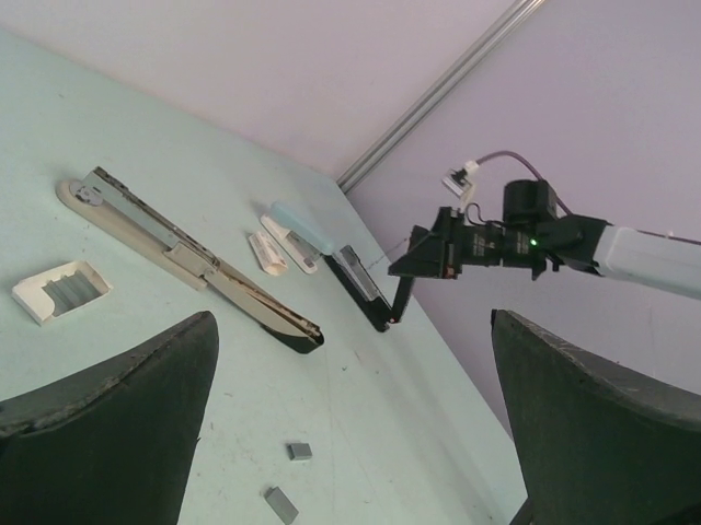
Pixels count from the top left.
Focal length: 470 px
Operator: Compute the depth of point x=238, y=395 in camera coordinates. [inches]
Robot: The camera sees point x=238, y=395 at a depth of 16.0 in.
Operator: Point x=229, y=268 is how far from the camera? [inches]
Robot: In camera coordinates, point x=229, y=268 has a depth of 18.7 in.
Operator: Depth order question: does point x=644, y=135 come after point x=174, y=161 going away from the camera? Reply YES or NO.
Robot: YES
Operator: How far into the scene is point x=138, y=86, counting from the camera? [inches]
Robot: From where the picture was taken, point x=138, y=86 is about 25.3 in away.
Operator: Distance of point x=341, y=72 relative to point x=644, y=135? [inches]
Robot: A straight line from point x=644, y=135 to point x=341, y=72 would be 20.7 in long.
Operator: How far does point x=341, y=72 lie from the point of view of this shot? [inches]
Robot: Seen from the camera, point x=341, y=72 lies at a depth of 32.0 in.
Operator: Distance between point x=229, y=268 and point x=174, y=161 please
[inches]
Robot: The segment joining point x=229, y=268 and point x=174, y=161 has a length of 8.0 in.
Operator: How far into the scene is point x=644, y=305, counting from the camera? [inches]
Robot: In camera coordinates, point x=644, y=305 has a depth of 29.8 in.
